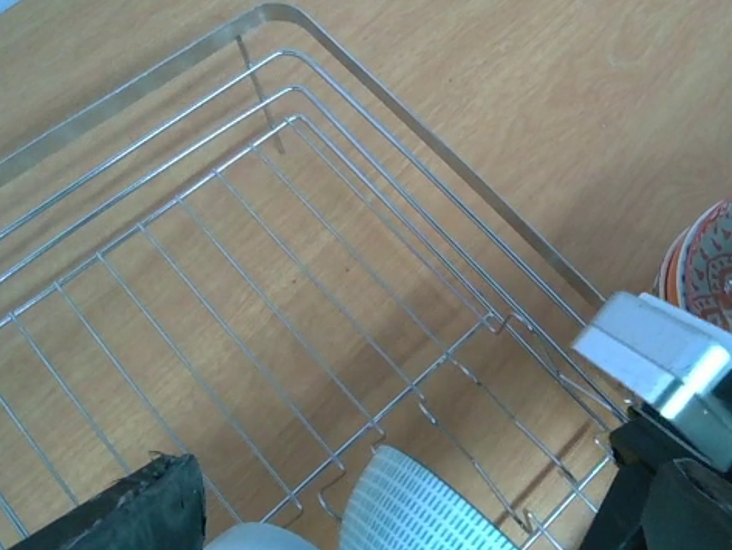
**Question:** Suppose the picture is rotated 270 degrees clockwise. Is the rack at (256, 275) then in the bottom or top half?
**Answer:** bottom

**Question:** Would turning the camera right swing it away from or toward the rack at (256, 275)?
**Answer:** away from

